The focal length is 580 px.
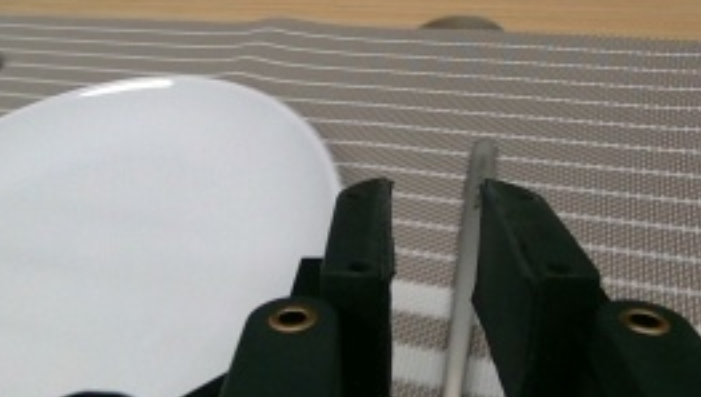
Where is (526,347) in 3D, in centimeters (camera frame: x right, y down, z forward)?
(2.3, 2.0, 7.5)

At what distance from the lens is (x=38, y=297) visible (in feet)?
0.693

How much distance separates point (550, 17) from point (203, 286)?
211mm

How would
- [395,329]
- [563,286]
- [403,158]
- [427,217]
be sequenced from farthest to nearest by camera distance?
[403,158]
[427,217]
[395,329]
[563,286]

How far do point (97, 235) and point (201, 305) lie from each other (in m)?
0.060

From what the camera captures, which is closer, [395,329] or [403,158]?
[395,329]

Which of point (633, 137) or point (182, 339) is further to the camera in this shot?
point (633, 137)

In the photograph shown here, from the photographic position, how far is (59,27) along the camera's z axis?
0.360 m

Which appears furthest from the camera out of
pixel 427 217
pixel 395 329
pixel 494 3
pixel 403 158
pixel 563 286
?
pixel 494 3

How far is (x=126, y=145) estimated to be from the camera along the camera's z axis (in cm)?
26.0

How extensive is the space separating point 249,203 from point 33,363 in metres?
0.087

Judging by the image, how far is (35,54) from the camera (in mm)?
342

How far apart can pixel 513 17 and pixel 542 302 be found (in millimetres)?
249

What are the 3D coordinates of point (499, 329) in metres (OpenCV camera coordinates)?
(0.022, 0.019, 0.086)

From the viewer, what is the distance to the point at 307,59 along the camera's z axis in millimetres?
292

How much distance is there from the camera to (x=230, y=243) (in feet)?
0.694

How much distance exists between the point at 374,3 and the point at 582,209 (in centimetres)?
17.9

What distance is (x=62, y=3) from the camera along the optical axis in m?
0.383

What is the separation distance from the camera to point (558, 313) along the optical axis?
0.072m

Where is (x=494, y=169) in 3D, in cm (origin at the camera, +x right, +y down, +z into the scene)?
(5.5, -1.1, 22.0)

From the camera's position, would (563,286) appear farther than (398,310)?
No

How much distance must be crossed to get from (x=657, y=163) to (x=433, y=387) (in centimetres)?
12.0

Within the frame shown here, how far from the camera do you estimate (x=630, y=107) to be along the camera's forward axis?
0.231 m
